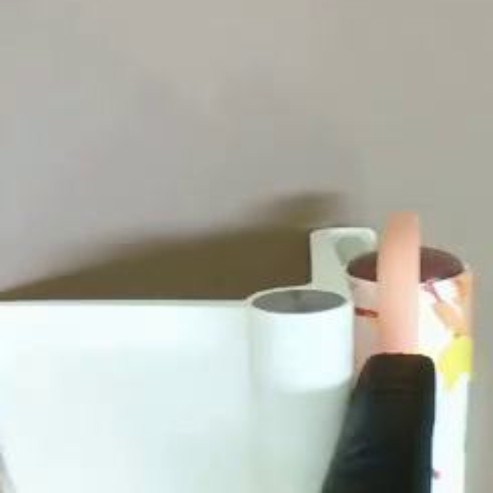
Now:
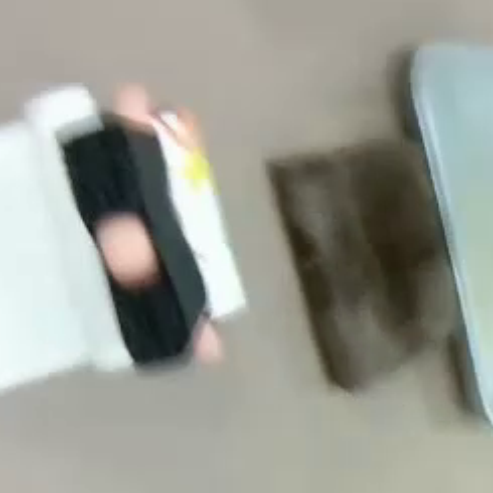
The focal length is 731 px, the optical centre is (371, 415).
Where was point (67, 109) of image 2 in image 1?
[313, 346]
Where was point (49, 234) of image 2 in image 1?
[244, 485]
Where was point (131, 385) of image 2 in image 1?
out of view
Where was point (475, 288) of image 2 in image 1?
out of view
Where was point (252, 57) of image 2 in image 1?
out of view
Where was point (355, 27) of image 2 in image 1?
out of view
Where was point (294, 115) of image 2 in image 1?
out of view
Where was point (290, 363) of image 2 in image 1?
out of view
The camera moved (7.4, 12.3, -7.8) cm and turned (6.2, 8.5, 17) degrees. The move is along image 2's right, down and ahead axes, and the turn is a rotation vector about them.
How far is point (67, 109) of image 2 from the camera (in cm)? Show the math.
Same point in image 1: (313, 346)
Lens distortion: too large to triangulate
Depth by eye ≈ 23.9 cm
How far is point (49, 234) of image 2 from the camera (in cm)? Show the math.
Same point in image 1: (244, 485)
Lens distortion: too large to triangulate
Depth by eye ≈ 26.2 cm
